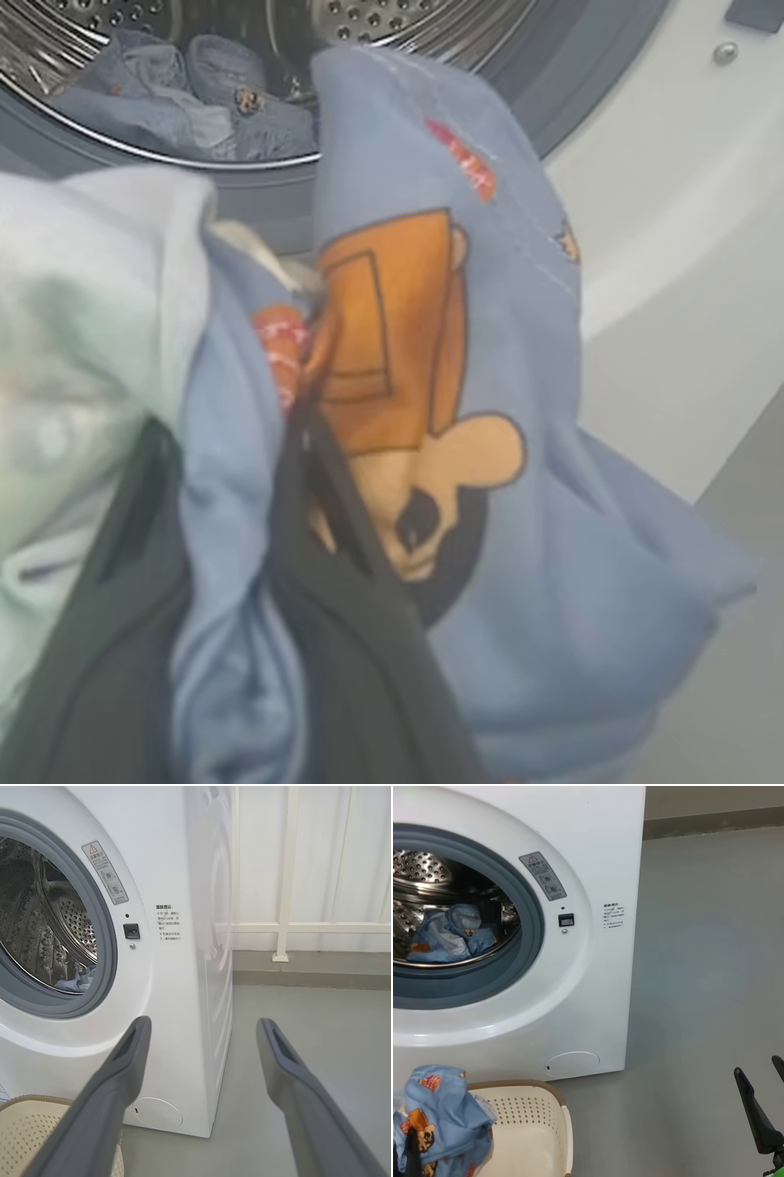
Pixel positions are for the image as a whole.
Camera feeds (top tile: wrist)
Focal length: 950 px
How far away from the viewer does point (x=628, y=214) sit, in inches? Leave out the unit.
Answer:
15.4
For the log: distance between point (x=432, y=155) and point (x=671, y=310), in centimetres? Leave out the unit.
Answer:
32.6
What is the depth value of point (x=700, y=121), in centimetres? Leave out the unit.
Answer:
36.7
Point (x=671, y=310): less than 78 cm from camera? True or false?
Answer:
True
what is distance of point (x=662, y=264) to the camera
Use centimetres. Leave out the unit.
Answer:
39.6
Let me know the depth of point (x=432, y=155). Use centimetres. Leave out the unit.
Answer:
10.1
